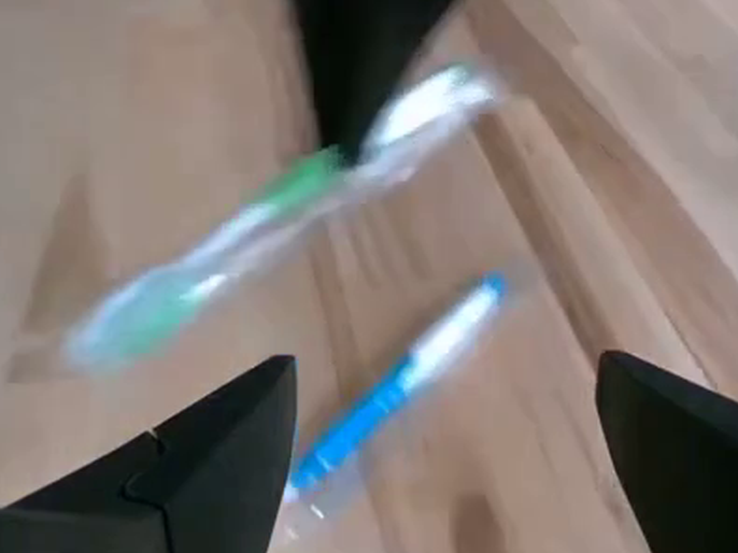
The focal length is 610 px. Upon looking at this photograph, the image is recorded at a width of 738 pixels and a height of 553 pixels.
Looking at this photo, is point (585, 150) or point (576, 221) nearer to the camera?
point (576, 221)

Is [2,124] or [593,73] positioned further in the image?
[593,73]

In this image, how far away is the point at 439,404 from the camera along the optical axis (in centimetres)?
22.6

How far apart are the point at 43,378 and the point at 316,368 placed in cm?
9.9

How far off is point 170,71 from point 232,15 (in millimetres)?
68

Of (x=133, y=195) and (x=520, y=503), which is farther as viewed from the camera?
(x=133, y=195)

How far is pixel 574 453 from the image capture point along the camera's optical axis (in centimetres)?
21.7

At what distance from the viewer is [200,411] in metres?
0.08

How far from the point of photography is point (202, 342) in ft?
0.79

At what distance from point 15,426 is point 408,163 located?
202 mm

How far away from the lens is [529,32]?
1.286ft

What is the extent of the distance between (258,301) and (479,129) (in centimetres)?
15.8

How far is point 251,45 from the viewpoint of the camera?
366 millimetres

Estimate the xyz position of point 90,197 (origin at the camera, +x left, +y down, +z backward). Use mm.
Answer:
(127, -37, -284)

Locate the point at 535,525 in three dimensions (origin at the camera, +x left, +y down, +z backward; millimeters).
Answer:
(-56, 84, -201)

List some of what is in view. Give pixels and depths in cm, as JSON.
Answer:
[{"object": "wrapped blue brush", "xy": [393, 383], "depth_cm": 22.6}]

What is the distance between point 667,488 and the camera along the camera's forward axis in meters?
0.08

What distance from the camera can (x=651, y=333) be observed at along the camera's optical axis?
250mm
